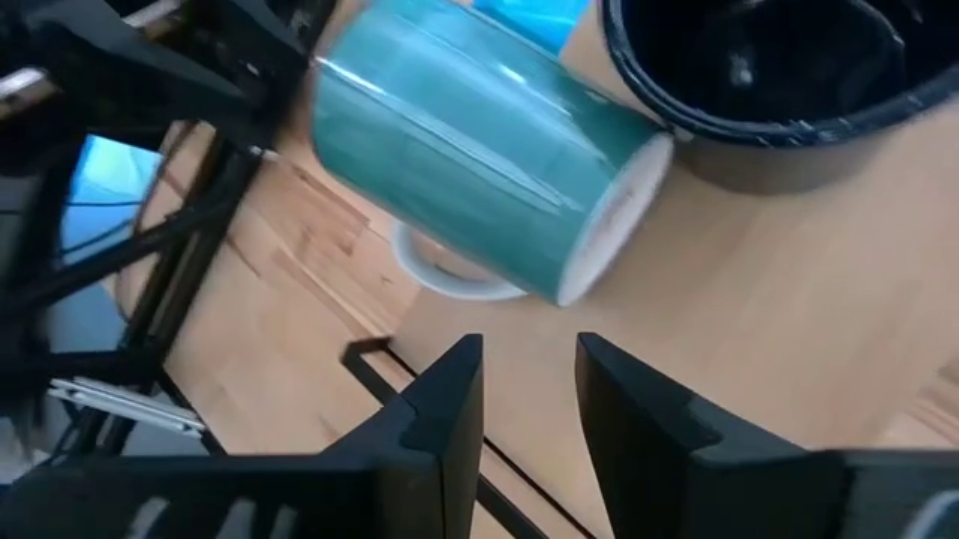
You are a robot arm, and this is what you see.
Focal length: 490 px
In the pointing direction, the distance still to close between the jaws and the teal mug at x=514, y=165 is 5.5 cm.
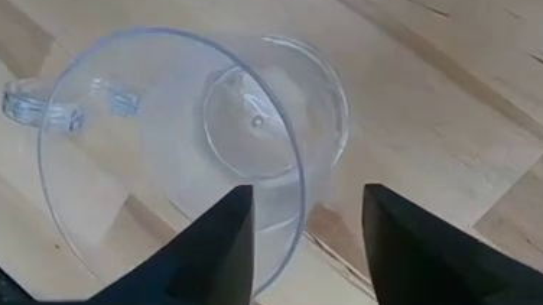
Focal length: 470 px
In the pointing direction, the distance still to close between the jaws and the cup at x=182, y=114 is 9.6 cm.
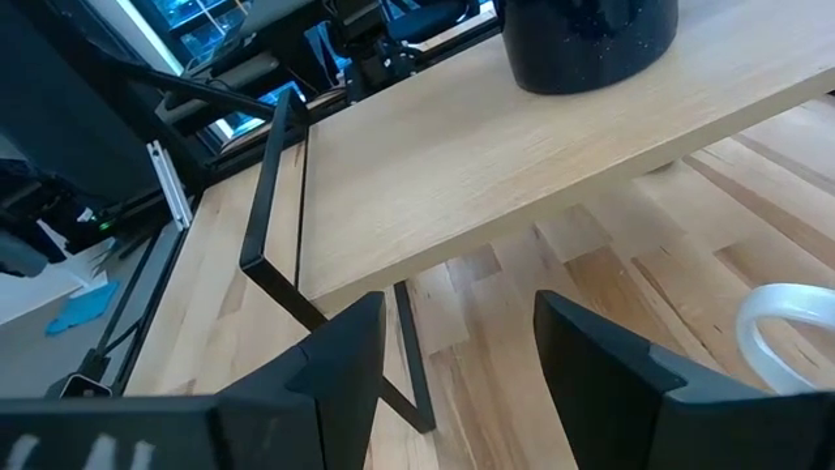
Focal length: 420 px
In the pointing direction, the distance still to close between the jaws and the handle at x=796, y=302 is 4.1 cm.
